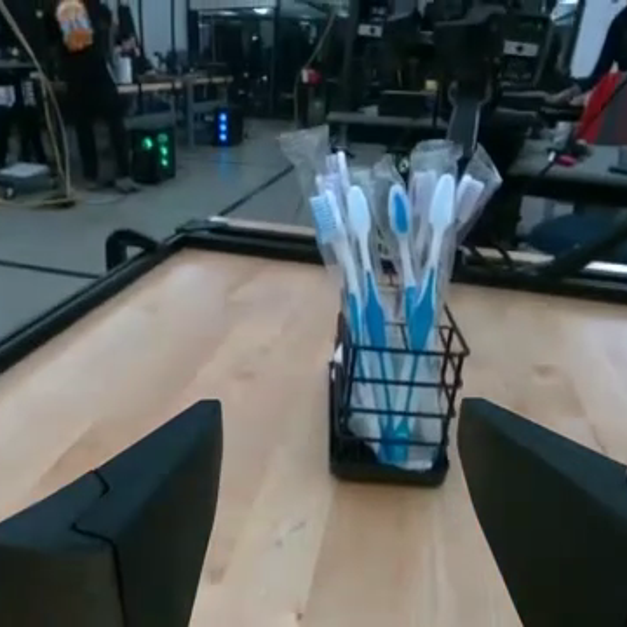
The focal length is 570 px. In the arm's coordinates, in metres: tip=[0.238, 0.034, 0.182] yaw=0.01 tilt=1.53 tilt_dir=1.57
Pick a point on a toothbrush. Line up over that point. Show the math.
Toothbrush: pixel (359, 216)
Going straight down, the gripper lands: below the picture
Error right in the picture ~ 0.036 m
Error up in the picture ~ 0.249 m
Picture right, in the arm's axes = (cos(yaw), sin(yaw)) = (cos(0.01), sin(0.01)) = (1.000, 0.010)
Picture up, in the arm's axes = (-sin(yaw), cos(yaw)) = (-0.010, 1.000)
Move = error right * picture right + error up * picture up = 0.036 * (1.000, 0.010) + 0.249 * (-0.010, 1.000) = (0.034, 0.249) m
New position = tip + move = (0.238, 0.034) + (0.034, 0.249) = (0.272, 0.283) m
Distance to move = sqrt(0.034**2 + 0.249**2) = 0.251 m
Already lined up (within 0.02 m)? 0.251 >= 0.02, so no
